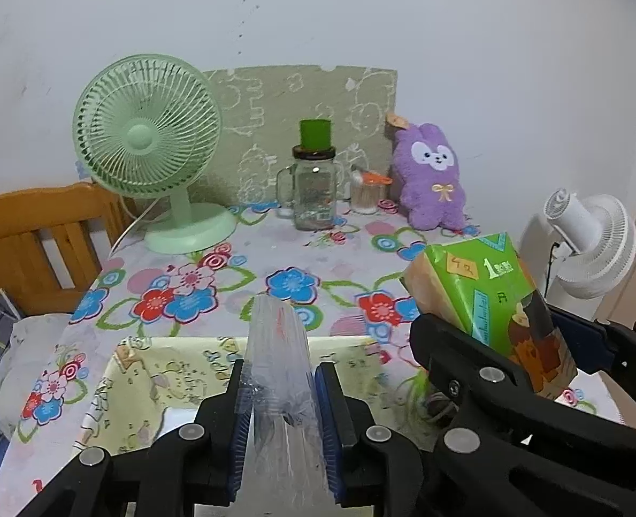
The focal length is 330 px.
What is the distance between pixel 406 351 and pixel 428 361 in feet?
0.830

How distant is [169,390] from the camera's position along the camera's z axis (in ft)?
0.803

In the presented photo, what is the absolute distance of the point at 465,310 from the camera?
0.099 meters

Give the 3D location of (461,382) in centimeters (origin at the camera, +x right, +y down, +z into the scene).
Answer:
(4.0, 3.2, 7.8)

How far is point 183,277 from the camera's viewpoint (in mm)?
454

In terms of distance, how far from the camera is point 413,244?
0.542m

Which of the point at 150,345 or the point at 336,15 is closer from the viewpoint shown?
the point at 150,345

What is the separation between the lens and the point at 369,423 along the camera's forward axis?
7.7 cm

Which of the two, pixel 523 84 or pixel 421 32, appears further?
pixel 523 84

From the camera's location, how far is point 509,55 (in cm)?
55.2

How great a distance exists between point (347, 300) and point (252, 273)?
143mm

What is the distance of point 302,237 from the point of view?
552 millimetres

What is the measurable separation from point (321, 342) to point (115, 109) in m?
0.378

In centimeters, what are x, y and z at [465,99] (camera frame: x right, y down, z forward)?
(32.7, -34.7, 60.8)

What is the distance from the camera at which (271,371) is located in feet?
0.345

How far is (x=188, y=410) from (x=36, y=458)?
182 mm

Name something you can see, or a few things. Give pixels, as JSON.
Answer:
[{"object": "clear plastic bag", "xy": [280, 365]}]

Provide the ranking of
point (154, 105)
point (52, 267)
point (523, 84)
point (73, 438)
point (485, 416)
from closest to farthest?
point (485, 416), point (73, 438), point (154, 105), point (523, 84), point (52, 267)
